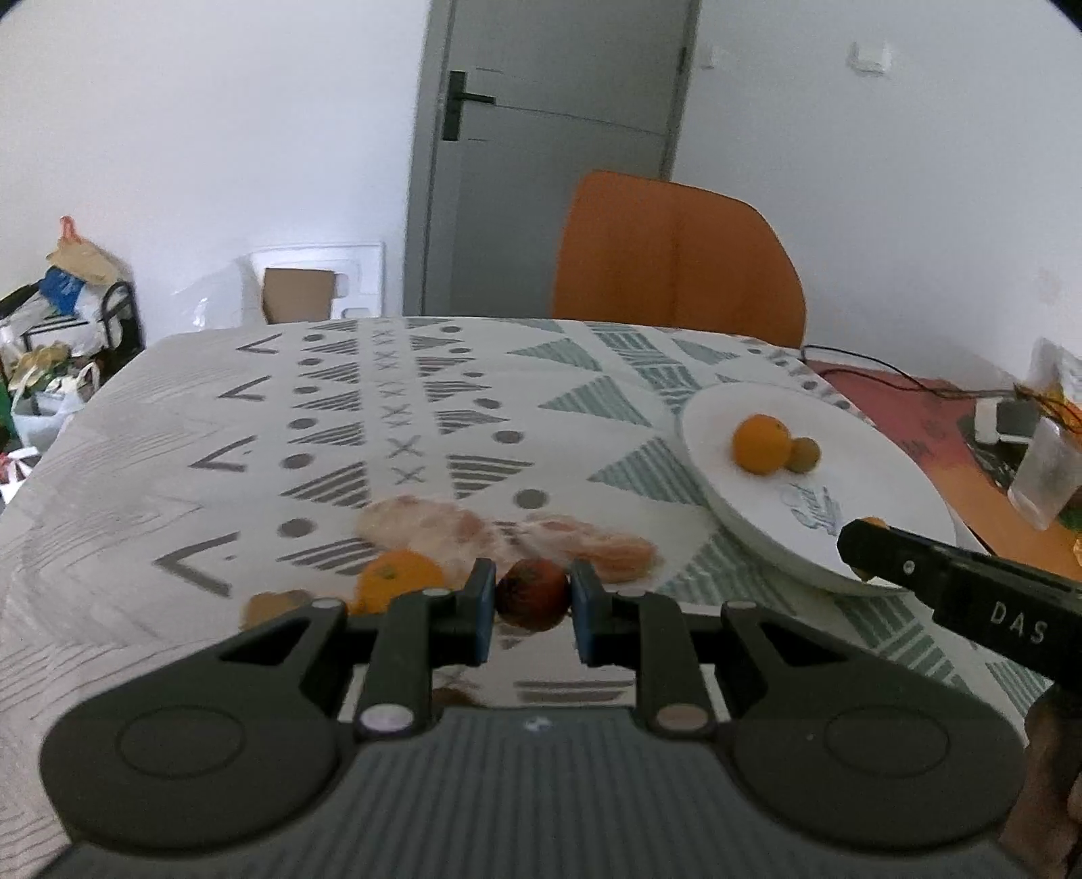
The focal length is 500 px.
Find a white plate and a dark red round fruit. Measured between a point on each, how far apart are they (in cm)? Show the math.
White plate: pixel (786, 517), depth: about 29.0 cm
Dark red round fruit: pixel (535, 590), depth: about 13.1 cm
Offset in the image plane: about 15.9 cm
Depth offset = 29.0 - 13.1 = 15.9 cm
Straight-line distance = sqrt(offset in the image plane^2 + depth offset^2) = sqrt(15.9^2 + 15.9^2) = 22.5 cm
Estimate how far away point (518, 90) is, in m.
1.30
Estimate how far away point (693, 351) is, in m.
0.50
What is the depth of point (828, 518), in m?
0.29
